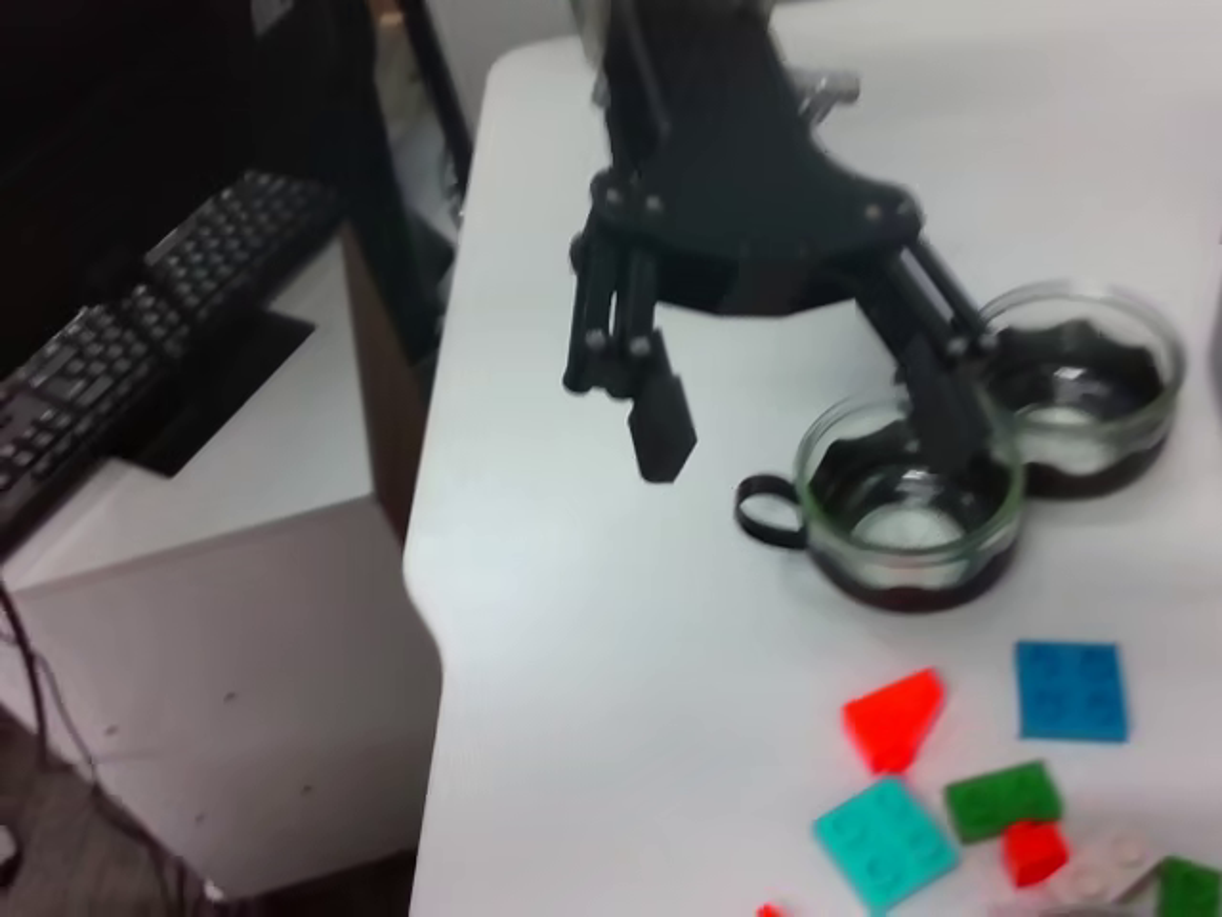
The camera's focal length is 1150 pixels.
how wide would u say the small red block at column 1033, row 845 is 1.7 cm
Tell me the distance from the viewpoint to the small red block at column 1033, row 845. 33.3 cm
